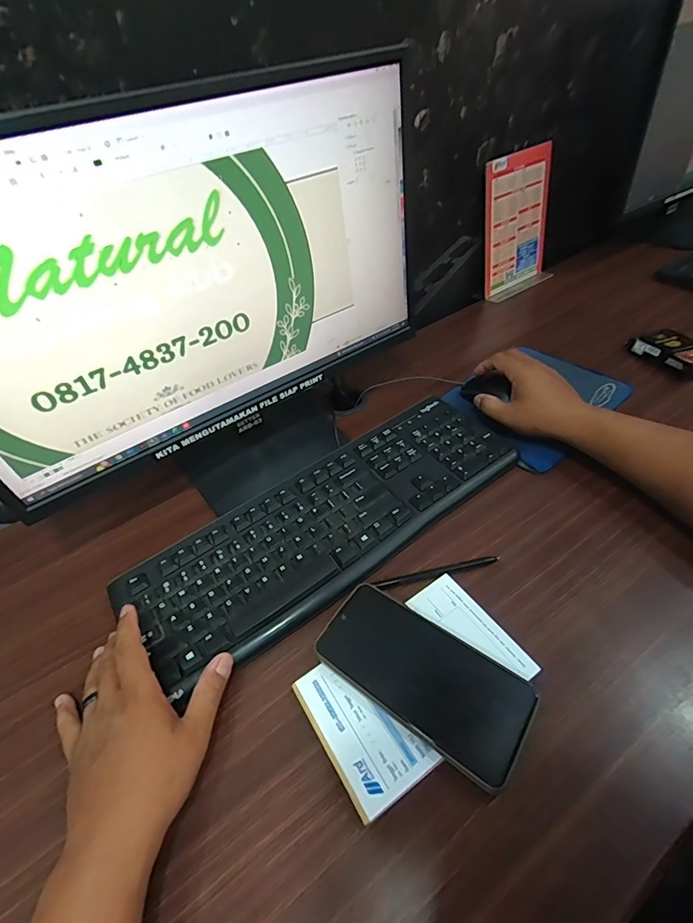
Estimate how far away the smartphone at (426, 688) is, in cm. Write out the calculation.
Edge pixels: (339, 610), (521, 747)
True size across the line of sight ≈ 18.1 cm
Apparent size = √((521 - 339)² + (747 - 610)²) = 228 px
Focal length ≈ 420 px
Distance = focal length · true size / apparent size = 420 · 18.1 / 228 = 33.3 cm
